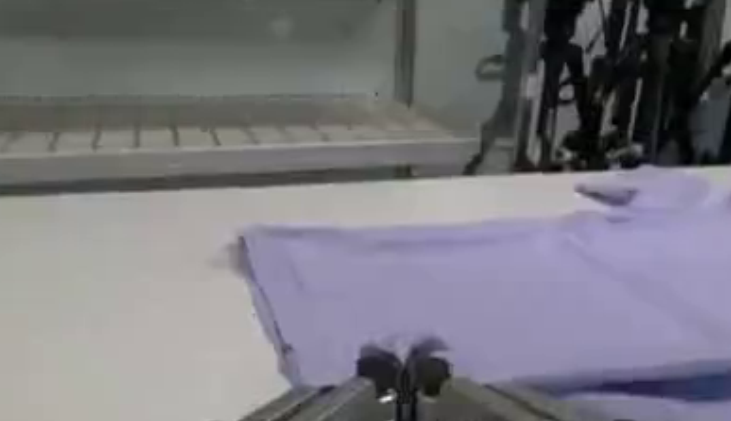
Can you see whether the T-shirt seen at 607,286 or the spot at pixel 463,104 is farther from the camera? spot at pixel 463,104
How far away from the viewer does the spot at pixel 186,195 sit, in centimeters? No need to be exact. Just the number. 54
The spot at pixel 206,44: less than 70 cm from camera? no
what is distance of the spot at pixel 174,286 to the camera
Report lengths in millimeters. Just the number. 381
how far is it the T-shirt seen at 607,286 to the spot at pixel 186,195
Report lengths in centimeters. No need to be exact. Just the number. 35
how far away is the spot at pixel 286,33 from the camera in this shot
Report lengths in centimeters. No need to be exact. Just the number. 125
